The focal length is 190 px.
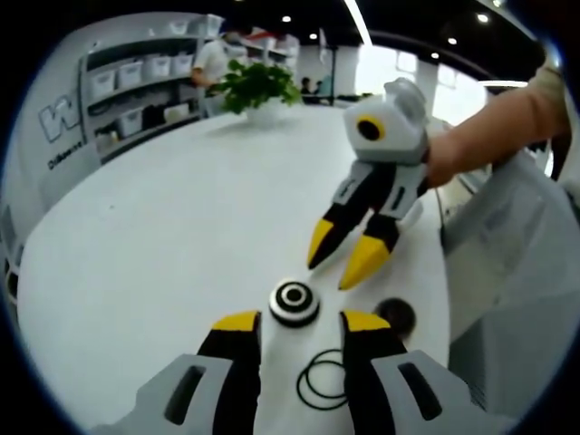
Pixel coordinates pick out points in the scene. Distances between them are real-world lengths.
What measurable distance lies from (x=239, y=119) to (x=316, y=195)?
2.819ft

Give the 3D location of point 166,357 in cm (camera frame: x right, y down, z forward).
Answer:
(-11.2, 11.6, 10.6)

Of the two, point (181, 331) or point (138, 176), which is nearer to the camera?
point (181, 331)

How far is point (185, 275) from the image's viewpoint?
0.581ft

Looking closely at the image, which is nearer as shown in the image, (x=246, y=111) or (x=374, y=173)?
(x=374, y=173)

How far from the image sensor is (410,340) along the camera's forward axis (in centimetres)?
12.9

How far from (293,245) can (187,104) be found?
268.1 cm

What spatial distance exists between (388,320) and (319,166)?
1.100ft

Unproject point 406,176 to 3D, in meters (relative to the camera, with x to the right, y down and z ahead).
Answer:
(0.100, -0.042, 0.151)

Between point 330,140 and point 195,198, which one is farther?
point 330,140

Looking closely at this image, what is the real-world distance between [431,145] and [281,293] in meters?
0.22

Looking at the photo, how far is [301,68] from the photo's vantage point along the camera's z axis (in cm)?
348.0

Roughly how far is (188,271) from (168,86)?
2.78 meters

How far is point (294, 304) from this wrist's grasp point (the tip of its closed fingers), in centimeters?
2.7

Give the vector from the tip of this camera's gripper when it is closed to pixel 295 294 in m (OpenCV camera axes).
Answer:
(-0.004, 0.000, 0.035)

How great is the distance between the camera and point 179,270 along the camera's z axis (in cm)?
18.1

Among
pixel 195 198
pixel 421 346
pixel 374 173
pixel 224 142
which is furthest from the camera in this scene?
pixel 224 142

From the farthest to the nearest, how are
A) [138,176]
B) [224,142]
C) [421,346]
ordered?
[224,142] > [138,176] > [421,346]

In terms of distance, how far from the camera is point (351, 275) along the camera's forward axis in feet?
0.46

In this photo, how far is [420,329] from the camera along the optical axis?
13.5cm

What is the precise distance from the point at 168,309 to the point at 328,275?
167 mm

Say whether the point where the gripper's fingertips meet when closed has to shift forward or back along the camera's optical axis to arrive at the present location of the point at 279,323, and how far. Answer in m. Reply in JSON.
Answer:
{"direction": "forward", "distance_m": 0.032}

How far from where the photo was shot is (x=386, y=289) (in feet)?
0.57

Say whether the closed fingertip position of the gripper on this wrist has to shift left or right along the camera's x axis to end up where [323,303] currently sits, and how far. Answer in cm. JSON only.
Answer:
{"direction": "right", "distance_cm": 2.1}

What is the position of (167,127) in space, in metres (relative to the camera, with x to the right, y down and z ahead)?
(-1.628, -1.201, 1.802)

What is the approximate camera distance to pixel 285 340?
13.6 centimetres

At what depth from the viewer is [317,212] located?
26.9 centimetres
